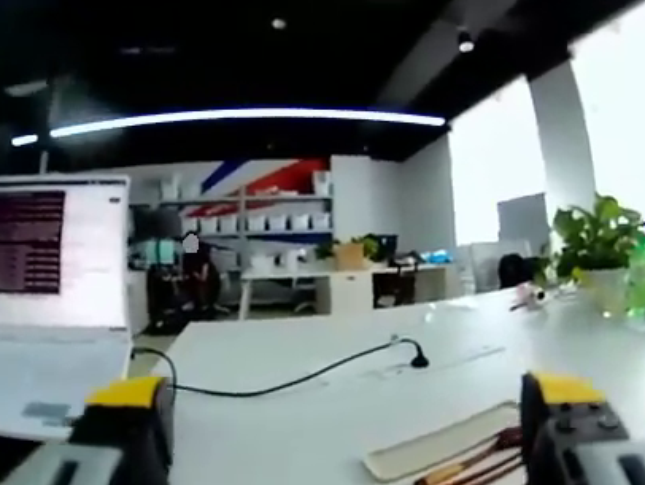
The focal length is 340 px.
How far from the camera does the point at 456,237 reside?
4.19 meters

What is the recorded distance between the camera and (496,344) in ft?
2.16

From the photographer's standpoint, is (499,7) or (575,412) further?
(499,7)

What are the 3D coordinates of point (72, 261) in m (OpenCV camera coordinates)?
(-0.357, 0.030, 0.373)

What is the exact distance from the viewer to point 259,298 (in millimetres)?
4804

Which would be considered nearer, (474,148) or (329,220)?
(474,148)

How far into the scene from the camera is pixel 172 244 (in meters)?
3.68

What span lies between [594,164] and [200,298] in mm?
4669

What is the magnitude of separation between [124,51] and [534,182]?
4257mm

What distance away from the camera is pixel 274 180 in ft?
17.40

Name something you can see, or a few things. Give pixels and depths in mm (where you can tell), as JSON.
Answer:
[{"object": "potted plant", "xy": [601, 237], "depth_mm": 724}, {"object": "black cable", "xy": [308, 377]}, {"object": "beige cutlery case", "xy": [447, 446], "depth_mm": 322}, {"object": "open laptop", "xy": [21, 285]}]

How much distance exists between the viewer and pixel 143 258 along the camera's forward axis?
3616 millimetres

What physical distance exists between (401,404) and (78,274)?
1.662 ft

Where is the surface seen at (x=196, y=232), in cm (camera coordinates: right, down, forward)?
(-195.5, -13.7, 488.1)

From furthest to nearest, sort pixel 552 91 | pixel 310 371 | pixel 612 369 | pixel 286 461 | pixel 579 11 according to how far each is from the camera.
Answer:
pixel 552 91 > pixel 579 11 > pixel 310 371 > pixel 612 369 > pixel 286 461

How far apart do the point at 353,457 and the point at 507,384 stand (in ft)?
0.98

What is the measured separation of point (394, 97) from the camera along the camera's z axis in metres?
3.70

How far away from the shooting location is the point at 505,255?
171.5 centimetres
